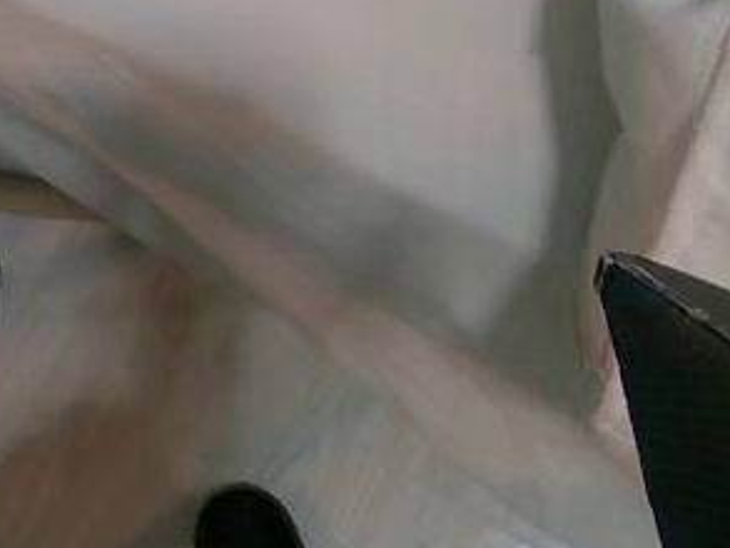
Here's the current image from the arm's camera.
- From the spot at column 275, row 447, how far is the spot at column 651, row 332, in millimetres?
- It comes to 607 mm.
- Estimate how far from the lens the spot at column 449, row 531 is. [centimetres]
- It's about 67.6 cm away.
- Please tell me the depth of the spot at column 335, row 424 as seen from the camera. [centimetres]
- That's 69.6 cm.
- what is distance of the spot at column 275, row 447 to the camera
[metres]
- 0.697 m.
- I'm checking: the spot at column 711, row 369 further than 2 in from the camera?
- yes
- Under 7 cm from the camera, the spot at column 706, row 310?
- no
